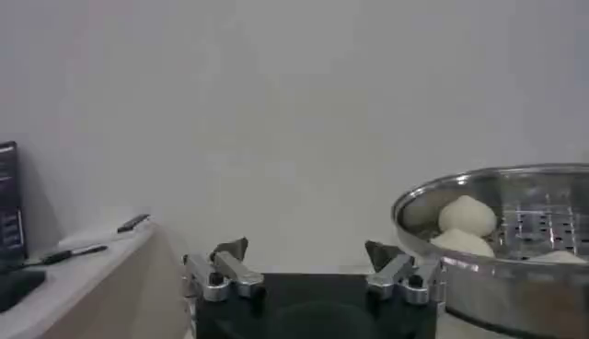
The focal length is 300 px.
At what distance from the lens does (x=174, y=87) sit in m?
0.636

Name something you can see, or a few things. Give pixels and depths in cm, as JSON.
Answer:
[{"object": "steamer", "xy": [479, 276], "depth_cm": 26.8}, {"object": "side bench", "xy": [82, 267], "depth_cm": 51.6}]

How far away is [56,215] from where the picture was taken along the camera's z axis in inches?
27.00

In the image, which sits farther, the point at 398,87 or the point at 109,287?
the point at 109,287

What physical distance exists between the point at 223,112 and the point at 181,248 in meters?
0.330

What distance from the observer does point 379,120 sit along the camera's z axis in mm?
638

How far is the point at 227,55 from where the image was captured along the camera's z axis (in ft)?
2.036

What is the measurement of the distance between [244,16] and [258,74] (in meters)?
0.114

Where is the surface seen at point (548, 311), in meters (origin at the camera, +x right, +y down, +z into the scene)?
(0.204, 0.113, 0.241)

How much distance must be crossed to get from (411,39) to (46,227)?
0.893 m

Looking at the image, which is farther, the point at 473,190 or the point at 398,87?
the point at 398,87

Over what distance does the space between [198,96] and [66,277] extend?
1.309 feet

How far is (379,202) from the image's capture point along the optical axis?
67.7 centimetres

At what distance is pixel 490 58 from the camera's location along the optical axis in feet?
1.963

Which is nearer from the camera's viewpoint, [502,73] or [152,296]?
[502,73]

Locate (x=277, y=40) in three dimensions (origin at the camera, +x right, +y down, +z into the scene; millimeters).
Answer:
(-30, -261, 611)

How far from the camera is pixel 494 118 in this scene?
2.051 ft

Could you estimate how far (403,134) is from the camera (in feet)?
2.107
